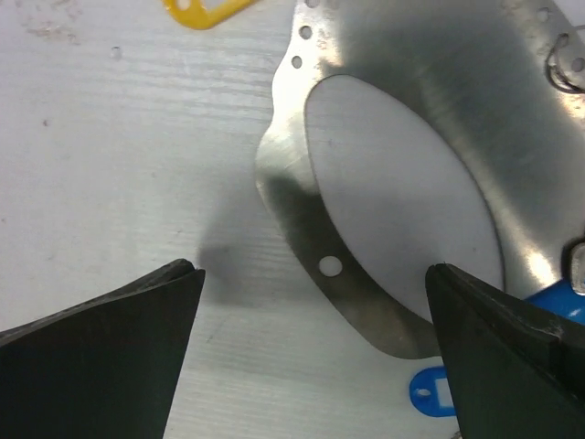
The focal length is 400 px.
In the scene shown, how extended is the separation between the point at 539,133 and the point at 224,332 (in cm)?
14.2

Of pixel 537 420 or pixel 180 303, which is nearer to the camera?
pixel 537 420

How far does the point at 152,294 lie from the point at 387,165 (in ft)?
0.285

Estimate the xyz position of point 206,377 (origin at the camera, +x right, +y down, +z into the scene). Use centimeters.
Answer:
(-3.8, 6.9, 17.6)

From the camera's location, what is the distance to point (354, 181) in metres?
0.143

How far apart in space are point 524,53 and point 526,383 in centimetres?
10.3

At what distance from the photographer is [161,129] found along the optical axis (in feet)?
0.482

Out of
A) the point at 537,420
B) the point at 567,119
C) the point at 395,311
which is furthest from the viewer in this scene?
the point at 395,311

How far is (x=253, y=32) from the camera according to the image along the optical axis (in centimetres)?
13.3

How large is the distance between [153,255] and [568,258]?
16.0 cm

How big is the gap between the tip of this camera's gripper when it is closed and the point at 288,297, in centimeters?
1.9

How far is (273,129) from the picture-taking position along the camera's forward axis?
0.463ft

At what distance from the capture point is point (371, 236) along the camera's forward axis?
148mm

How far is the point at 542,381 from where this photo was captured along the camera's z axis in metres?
0.068

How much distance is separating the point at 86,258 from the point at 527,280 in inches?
6.88

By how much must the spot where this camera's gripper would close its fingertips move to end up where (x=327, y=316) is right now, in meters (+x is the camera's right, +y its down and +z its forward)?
(0.007, 0.021, 0.011)

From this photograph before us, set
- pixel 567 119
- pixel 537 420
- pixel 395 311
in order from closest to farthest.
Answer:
pixel 537 420 → pixel 567 119 → pixel 395 311

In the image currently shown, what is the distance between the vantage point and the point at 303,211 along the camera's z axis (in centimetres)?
14.9

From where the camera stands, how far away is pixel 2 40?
0.145 m

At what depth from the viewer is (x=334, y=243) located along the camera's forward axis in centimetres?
15.1

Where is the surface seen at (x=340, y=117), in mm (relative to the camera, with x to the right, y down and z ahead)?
(17, -35, 137)

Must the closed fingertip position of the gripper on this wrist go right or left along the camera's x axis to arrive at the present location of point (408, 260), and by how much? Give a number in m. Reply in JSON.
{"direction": "right", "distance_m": 0.037}

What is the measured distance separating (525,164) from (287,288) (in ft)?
0.324

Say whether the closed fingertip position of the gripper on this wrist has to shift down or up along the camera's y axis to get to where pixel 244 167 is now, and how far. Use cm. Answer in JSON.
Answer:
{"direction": "up", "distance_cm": 3.7}

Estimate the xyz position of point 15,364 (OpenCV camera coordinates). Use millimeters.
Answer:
(-42, 22, 62)

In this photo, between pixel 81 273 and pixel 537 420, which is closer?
pixel 537 420

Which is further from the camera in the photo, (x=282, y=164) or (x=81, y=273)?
(x=81, y=273)
